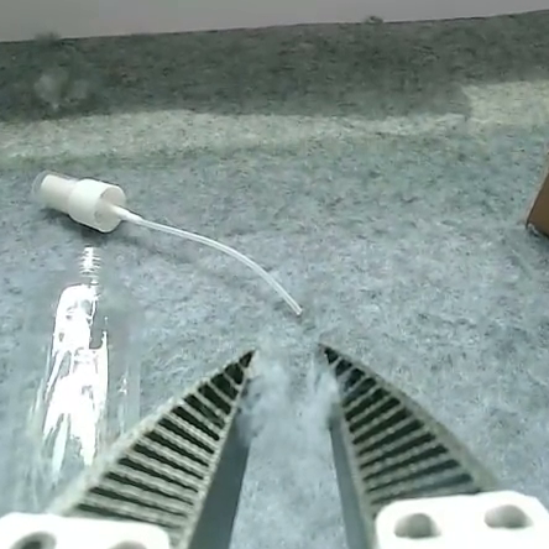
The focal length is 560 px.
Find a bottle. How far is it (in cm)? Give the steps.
Position in the image: (78, 401)
Edge pixels: (21, 380), (139, 380)
Apparent size = 139 - 21 = 118 px
Real size ≈ 4.5 cm
Distance = focal length * real size / apparent size = 560 * 4.5 / 118 = 21.4 cm
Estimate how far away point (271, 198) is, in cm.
29.8
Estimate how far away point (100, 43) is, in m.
0.398
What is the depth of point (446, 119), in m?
0.361
